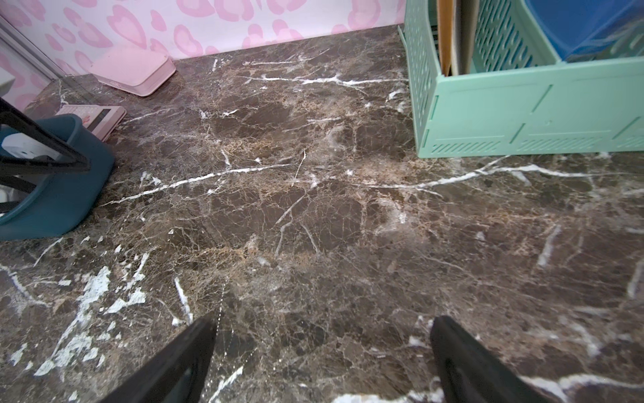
1. distance camera the storage box @ (69,195)
That's 283 mm.
2. Give the along-axis distance from the fingertip plane to the mint-green file rack @ (523,115).
145 mm along the approach axis.
3. Do I correct left or right to get aligned with the mint-green file rack @ (523,115)?
Going by the photo, right.
4. How much left-right adjustment before the fingers are lined up with the storage box @ (69,195)?
Just about 317 mm to the left.
5. In the gripper's camera frame: up or down to point at the mint-green file rack @ (523,115)?
Move up in the image.
